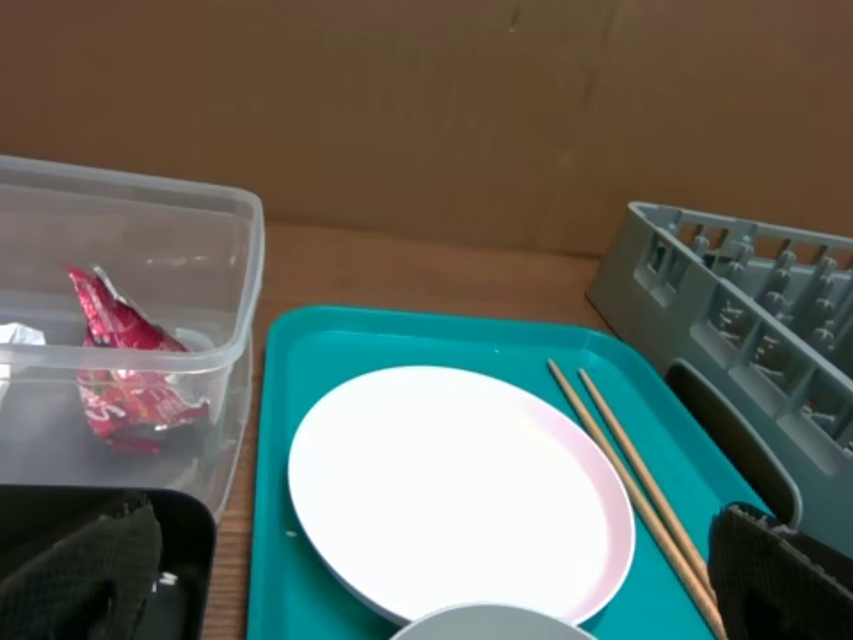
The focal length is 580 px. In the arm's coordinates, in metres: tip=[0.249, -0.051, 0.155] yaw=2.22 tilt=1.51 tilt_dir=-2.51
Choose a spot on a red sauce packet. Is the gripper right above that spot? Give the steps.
Red sauce packet: pixel (141, 406)
Where the gripper would land: below the picture
Offset right in the picture ≈ -0.097 m
Offset up in the picture ≈ 0.112 m
Picture right, in the arm's axes = (cos(yaw), sin(yaw)) = (cos(2.22), sin(2.22)) = (-0.605, 0.797)
Picture up, in the arm's axes = (-sin(yaw), cos(yaw)) = (-0.797, -0.605)
Move = offset right * picture right + offset up * picture up = -0.097 * (-0.605, 0.797) + 0.112 * (-0.797, -0.605) = (-0.031, -0.145) m
Goal = tip + move = (0.249, -0.051) + (-0.031, -0.145) = (0.218, -0.196) m
Length of the move = sqrt((-0.031)^2 + (-0.145)^2) = 0.148 m
Lined up (within 0.02 m)? 0.148 >= 0.02, so no
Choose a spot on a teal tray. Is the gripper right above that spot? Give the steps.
Teal tray: pixel (331, 344)
Where the gripper would land: below the picture
Offset right in the picture ≈ -0.039 m
Offset up in the picture ≈ 0.292 m
Picture right, in the arm's axes = (cos(yaw), sin(yaw)) = (cos(2.22), sin(2.22)) = (-0.605, 0.797)
Picture up, in the arm's axes = (-sin(yaw), cos(yaw)) = (-0.797, -0.605)
Move = offset right * picture right + offset up * picture up = -0.039 * (-0.605, 0.797) + 0.292 * (-0.797, -0.605) = (-0.209, -0.208) m
Goal = tip + move = (0.249, -0.051) + (-0.209, -0.208) = (0.040, -0.259) m
Length of the move = sqrt((-0.209)^2 + (-0.208)^2) = 0.295 m
Lined up (within 0.02 m)? 0.295 >= 0.02, so no
